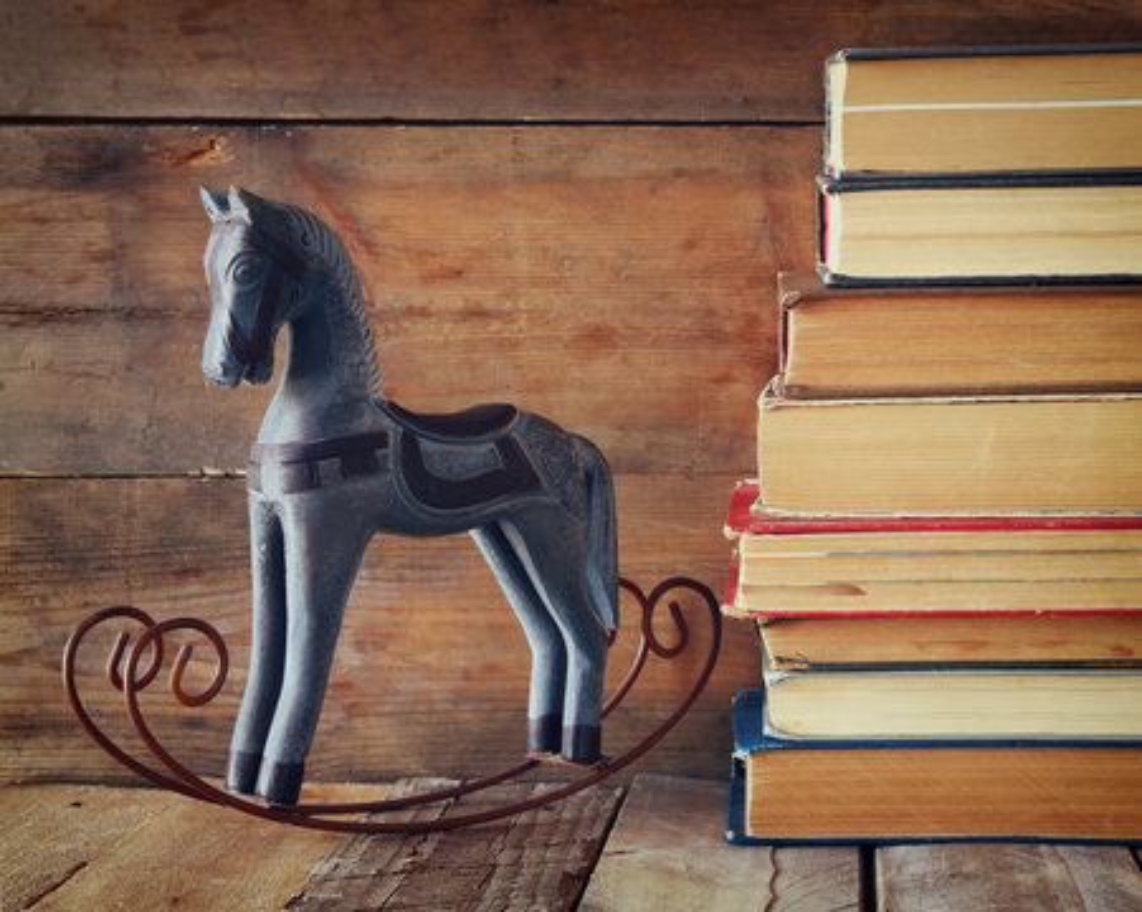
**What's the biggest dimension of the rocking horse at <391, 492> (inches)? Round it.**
8 inches

